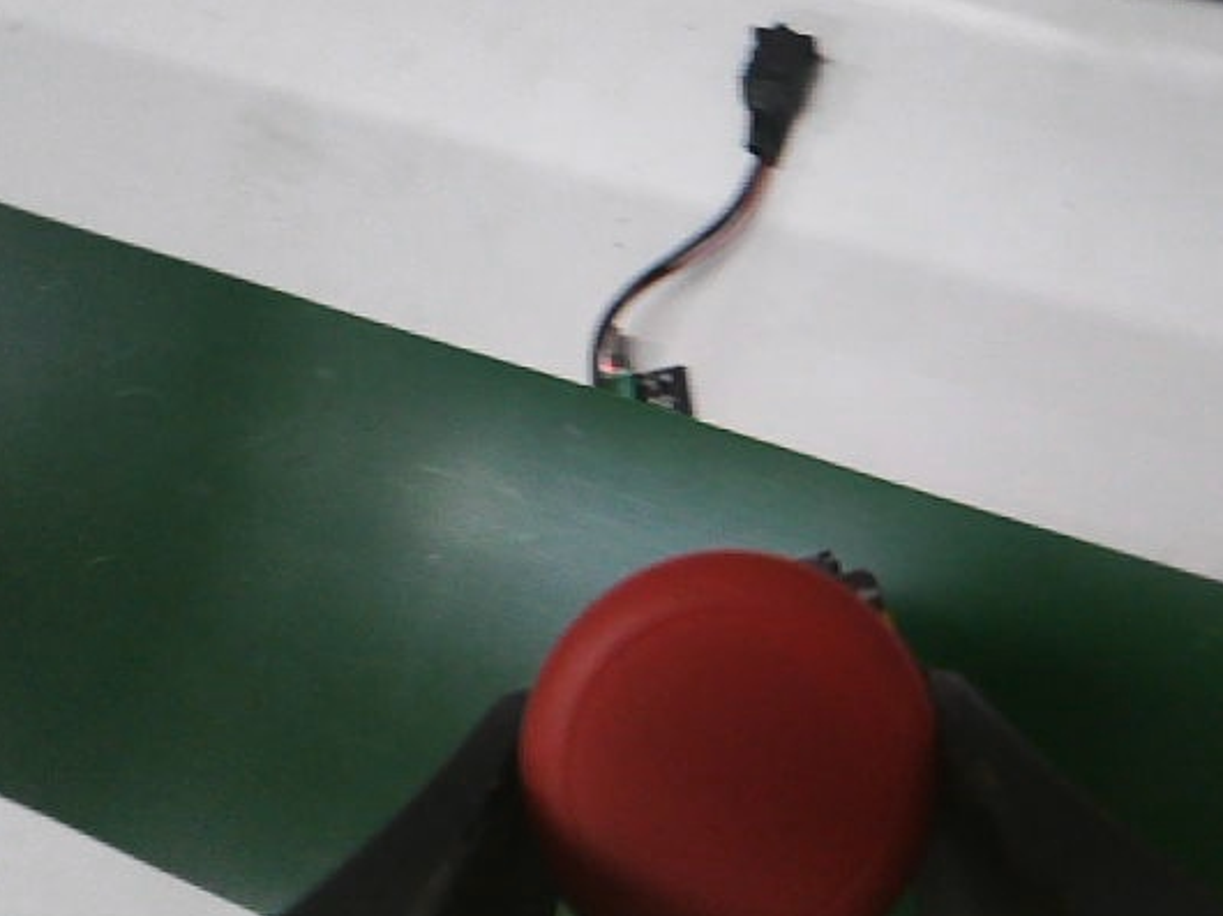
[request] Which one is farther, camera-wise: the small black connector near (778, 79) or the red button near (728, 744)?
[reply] small black connector
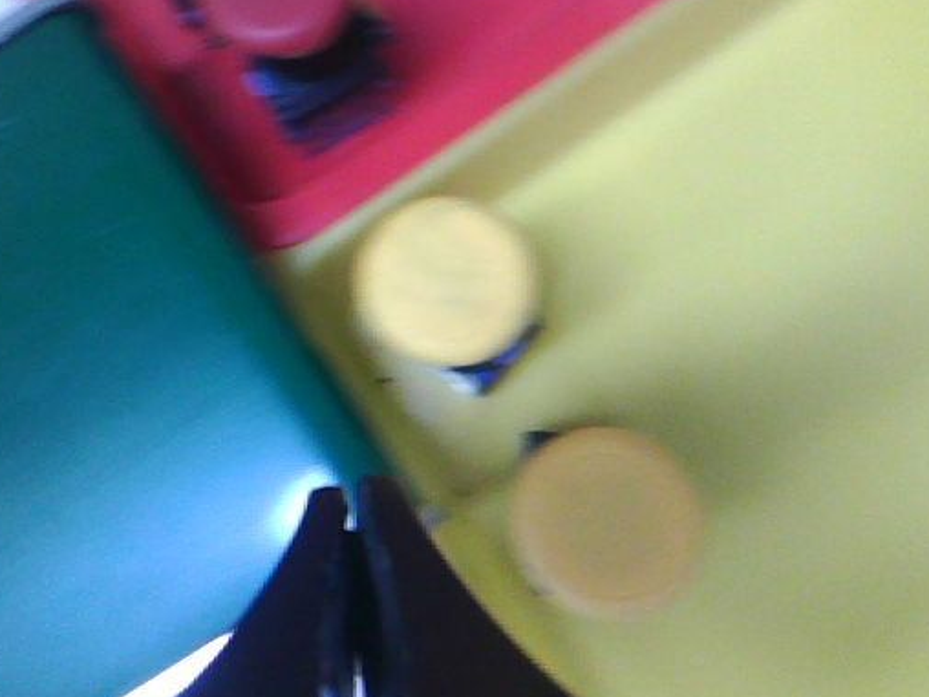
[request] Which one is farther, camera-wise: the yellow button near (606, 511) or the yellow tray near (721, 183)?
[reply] yellow tray
